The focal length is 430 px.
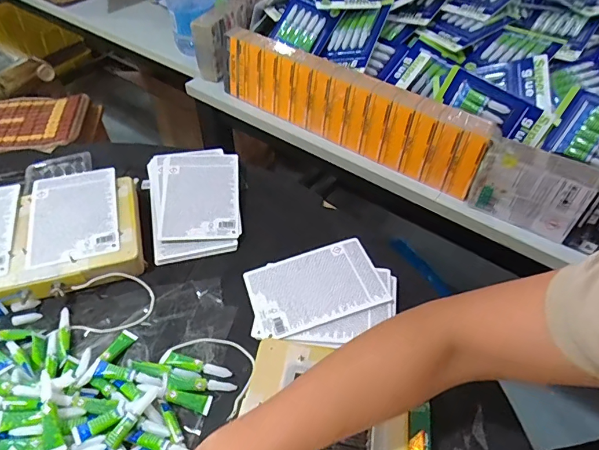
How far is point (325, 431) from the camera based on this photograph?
33.0 cm

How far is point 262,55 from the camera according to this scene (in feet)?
2.560

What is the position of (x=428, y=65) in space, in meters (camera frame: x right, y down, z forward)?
(0.219, -0.269, 0.731)

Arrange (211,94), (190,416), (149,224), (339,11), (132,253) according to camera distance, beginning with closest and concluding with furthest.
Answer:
(190,416) < (132,253) < (149,224) < (339,11) < (211,94)

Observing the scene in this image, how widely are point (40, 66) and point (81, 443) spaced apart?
1.290 meters

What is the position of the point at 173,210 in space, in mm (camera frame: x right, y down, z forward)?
(-187, -22, 642)

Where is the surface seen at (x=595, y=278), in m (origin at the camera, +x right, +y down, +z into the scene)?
(0.172, 0.031, 0.252)

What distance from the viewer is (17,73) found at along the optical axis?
129.3cm

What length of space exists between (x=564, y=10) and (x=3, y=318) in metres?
0.995

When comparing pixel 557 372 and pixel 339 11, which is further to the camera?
pixel 339 11

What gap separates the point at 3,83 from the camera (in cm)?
127.3

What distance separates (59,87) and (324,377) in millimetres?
1412

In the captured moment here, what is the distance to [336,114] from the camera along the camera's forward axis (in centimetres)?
74.5

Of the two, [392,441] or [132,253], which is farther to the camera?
[132,253]

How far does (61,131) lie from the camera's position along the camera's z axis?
3.425ft

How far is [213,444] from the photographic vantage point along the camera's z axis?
0.332m

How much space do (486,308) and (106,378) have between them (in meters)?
0.402

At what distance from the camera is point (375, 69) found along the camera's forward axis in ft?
2.475

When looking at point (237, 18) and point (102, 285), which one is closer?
point (102, 285)

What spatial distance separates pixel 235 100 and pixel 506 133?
1.661ft

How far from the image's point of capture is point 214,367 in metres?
0.500

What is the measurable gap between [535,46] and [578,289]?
1.970ft

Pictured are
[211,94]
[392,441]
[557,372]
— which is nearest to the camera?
[557,372]
